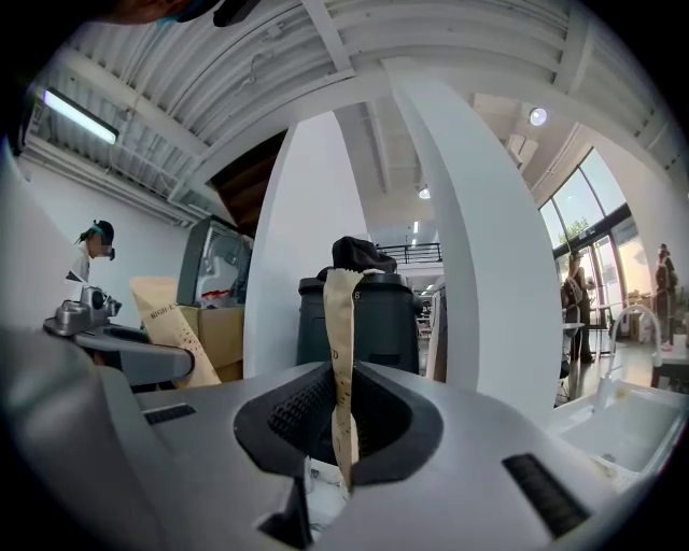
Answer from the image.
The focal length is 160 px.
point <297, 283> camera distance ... 98.7 cm
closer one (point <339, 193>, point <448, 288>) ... point <448, 288>
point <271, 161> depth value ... 139.2 cm
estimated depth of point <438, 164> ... 35.2 cm
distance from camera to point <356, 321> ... 62.2 cm
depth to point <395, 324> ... 59.9 cm
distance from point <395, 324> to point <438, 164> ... 55.0 cm
